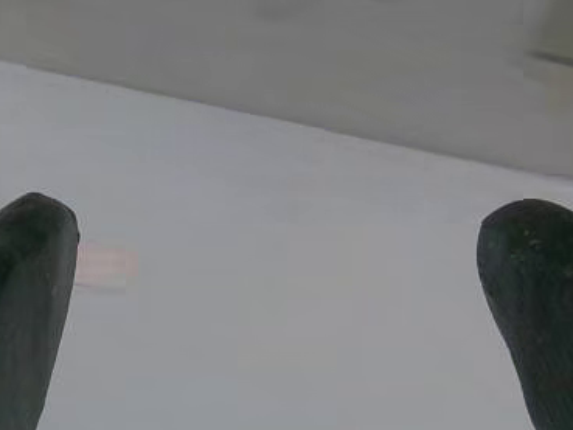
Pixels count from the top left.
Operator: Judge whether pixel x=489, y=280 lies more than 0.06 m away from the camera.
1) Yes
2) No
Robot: 1
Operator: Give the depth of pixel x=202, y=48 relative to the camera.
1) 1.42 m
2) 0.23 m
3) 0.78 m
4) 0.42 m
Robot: 3
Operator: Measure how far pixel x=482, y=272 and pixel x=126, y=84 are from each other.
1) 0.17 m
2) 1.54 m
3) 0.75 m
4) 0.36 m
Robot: 3
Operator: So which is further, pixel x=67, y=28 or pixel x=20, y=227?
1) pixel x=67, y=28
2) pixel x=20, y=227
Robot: 1
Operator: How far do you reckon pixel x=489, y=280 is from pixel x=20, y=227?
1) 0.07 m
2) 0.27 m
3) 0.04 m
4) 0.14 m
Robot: 1
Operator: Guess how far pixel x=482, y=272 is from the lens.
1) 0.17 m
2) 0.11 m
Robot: 2
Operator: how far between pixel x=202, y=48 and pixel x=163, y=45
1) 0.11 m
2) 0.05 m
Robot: 2
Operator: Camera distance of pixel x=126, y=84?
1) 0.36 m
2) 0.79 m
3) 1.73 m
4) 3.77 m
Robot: 2
